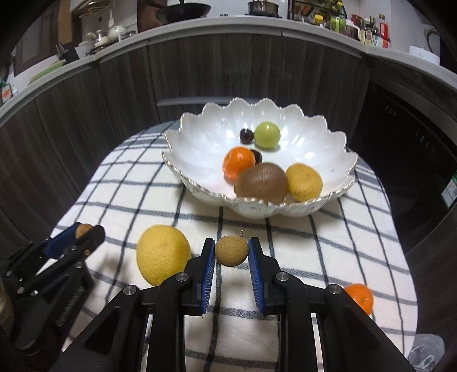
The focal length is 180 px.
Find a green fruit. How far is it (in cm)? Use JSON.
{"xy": [267, 134], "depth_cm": 28.4}
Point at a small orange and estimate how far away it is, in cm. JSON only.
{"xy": [238, 159], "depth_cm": 22.8}
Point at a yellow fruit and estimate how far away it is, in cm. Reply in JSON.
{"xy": [162, 248], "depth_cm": 13.8}
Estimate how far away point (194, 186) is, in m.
0.162
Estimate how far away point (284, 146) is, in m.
0.315
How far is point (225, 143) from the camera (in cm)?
32.0
